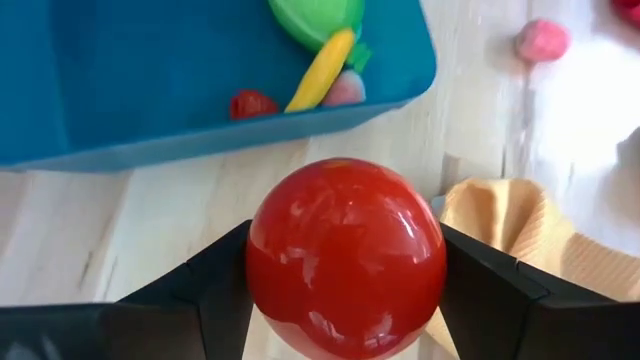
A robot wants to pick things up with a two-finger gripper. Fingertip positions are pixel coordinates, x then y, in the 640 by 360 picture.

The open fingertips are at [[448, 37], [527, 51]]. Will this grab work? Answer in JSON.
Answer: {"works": false, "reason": "finger_hits_object"}

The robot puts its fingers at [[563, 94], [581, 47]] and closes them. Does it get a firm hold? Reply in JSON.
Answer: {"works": false, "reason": "misses"}

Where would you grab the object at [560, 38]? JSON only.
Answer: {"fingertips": [[514, 81], [561, 23]]}

